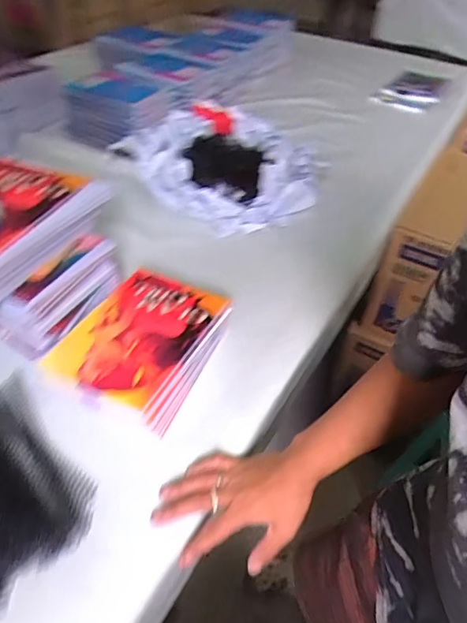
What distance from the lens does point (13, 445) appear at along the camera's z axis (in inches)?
19.20

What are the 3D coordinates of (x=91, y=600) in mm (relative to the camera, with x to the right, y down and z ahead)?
(-123, 252, 398)

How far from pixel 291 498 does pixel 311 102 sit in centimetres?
114.4

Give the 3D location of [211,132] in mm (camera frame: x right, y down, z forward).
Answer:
(-42, -337, 862)

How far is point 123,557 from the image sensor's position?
0.43 m

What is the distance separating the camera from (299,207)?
0.84 m

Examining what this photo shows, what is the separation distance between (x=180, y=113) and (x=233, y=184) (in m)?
0.23

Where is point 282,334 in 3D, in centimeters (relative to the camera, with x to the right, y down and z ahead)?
(6.8, 3.3, 64.4)

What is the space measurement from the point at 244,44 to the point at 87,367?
1.12 m

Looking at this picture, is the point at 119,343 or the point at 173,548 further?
the point at 119,343

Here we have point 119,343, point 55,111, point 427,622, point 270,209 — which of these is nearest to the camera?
point 427,622

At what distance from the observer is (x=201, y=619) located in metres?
1.07

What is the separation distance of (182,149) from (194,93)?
1.030 feet

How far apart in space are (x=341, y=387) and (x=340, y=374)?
3.4 centimetres

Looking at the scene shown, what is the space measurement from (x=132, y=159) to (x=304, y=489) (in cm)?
73.2

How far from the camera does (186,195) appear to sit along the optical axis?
800 millimetres

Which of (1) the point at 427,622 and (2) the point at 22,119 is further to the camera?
(2) the point at 22,119

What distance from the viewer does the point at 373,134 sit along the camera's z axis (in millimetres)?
1149

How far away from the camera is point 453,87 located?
1.27 m

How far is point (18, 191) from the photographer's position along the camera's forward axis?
0.55 metres

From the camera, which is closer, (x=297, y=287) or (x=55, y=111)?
(x=297, y=287)

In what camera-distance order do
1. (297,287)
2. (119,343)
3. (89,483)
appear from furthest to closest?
(297,287)
(119,343)
(89,483)

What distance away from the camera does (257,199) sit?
79.7cm
